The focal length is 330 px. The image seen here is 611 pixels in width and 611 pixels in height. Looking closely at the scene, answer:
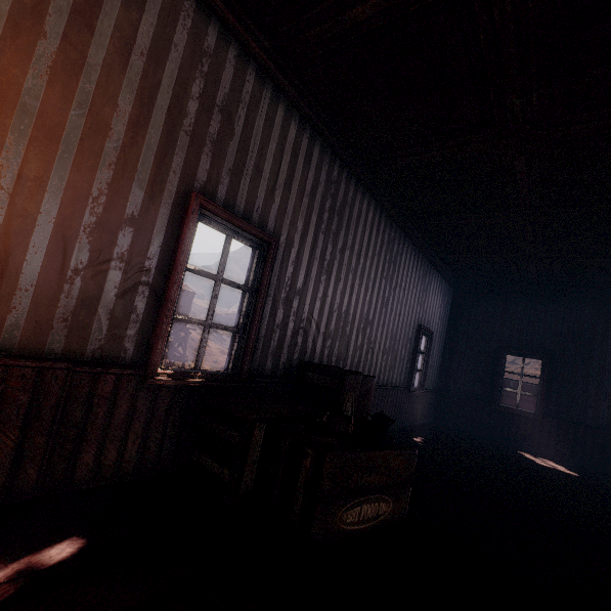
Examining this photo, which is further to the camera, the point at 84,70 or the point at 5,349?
the point at 84,70

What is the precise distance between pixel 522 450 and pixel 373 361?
464 cm

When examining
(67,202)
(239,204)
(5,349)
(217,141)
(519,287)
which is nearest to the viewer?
(5,349)

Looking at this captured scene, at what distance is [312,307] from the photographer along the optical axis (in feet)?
13.7

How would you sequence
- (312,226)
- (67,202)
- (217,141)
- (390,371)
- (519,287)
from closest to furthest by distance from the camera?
(67,202) < (217,141) < (312,226) < (390,371) < (519,287)

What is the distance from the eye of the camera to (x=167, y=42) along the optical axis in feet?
8.08

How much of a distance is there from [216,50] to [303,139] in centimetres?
123

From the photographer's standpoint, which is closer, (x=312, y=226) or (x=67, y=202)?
(x=67, y=202)

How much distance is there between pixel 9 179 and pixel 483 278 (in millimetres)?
9164

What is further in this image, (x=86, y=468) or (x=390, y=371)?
(x=390, y=371)

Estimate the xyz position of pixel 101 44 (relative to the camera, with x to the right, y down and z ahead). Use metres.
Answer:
(-1.30, -1.67, 2.14)

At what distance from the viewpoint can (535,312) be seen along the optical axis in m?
8.17

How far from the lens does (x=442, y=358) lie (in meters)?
9.20

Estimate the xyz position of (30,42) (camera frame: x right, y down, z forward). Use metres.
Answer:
(-1.54, -1.47, 1.87)

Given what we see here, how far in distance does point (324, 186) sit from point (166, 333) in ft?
8.81

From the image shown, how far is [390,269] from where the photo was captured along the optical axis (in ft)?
19.5

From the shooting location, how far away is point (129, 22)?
225 centimetres

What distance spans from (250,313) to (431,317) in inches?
239

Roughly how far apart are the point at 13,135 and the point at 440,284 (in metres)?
8.35

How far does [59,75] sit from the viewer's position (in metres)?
1.98

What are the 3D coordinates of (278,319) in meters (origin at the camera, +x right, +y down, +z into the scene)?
(-0.30, 0.16, 3.70)

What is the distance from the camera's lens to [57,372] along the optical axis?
6.75ft

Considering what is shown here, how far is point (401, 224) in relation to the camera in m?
5.92
